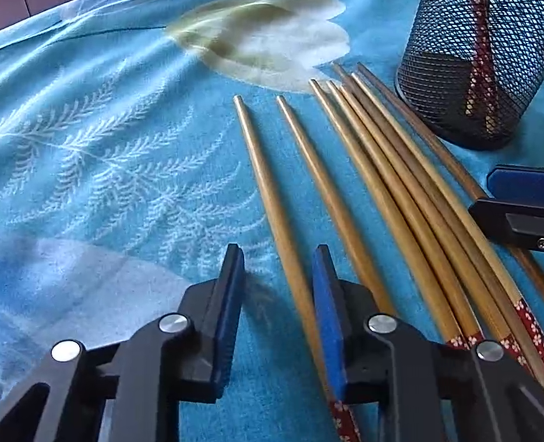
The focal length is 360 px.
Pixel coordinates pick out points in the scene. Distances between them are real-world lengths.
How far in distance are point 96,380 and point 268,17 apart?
23.4 centimetres

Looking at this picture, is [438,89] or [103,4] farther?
[103,4]

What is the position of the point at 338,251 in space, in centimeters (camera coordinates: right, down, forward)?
(2.5, 1.2, 13.7)

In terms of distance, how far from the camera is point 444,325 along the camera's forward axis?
0.384 ft

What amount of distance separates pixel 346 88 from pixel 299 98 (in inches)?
1.15

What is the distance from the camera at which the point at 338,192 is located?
148 millimetres

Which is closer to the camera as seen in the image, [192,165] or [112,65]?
[192,165]

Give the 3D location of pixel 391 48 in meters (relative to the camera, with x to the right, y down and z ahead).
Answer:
(0.080, -0.112, 0.208)

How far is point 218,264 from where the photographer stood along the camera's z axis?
0.132 metres

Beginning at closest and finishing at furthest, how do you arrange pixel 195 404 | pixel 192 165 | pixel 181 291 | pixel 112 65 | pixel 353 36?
pixel 195 404 → pixel 181 291 → pixel 192 165 → pixel 112 65 → pixel 353 36

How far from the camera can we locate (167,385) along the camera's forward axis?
67 millimetres

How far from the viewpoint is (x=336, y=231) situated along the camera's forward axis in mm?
140

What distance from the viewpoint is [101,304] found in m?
0.120

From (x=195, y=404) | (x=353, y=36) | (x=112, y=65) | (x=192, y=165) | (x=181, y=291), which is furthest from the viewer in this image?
(x=353, y=36)

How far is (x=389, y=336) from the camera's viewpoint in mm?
77

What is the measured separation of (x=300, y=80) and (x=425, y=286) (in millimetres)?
127

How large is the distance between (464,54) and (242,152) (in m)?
0.113

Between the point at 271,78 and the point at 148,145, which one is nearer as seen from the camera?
the point at 148,145

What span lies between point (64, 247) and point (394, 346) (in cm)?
12.6

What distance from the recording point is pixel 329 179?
15.1 cm

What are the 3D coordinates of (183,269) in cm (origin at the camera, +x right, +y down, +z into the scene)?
(-3.3, 1.8, 13.0)

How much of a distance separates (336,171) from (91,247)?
109 mm

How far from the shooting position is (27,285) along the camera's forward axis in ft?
0.393
